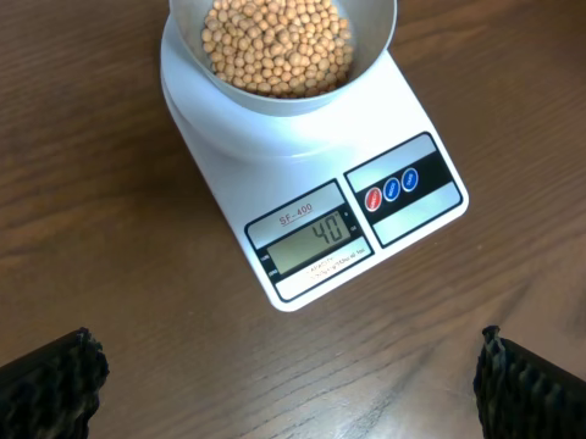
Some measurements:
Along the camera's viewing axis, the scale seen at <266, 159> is 243 millimetres out.
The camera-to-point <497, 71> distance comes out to 306 millimetres.
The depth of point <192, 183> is 271 millimetres.
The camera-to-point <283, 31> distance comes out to 235 millimetres.
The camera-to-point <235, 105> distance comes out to 238 millimetres.
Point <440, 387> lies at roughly 260 millimetres from the camera.
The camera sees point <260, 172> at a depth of 251 millimetres.
